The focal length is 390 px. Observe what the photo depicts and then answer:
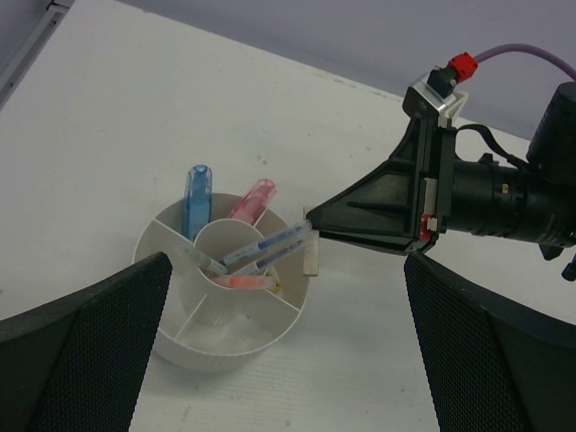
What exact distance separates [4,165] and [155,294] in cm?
38.4

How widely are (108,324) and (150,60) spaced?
54.1cm

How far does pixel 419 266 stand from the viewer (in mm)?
131

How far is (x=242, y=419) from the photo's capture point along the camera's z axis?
36.0 centimetres

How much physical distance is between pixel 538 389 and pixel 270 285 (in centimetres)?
24.3

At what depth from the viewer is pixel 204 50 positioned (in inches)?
23.96

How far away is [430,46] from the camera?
2.195 ft

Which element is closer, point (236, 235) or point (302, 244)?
point (302, 244)

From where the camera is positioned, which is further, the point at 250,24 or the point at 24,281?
the point at 250,24

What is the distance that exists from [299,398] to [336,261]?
0.539ft

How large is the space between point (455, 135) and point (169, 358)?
0.963ft

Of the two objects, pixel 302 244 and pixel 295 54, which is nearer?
pixel 302 244

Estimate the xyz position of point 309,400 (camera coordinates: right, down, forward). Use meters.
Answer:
(0.022, 0.182, 0.387)

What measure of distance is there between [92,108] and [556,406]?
53.7cm

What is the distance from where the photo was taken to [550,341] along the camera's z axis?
66 millimetres

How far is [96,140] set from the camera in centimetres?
46.6

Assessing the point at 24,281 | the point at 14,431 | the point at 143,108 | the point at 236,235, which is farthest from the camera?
the point at 143,108

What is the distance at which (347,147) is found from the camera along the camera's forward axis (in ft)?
1.958

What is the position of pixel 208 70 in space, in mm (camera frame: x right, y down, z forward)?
(-118, -217, 588)

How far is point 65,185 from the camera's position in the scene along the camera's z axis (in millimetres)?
425

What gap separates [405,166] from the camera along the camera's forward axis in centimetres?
29.6

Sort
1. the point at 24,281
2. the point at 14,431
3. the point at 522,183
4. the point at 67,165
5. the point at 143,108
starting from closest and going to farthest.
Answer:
the point at 14,431 → the point at 522,183 → the point at 24,281 → the point at 67,165 → the point at 143,108

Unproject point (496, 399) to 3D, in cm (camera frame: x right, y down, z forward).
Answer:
(4.5, 3.9, 8.2)
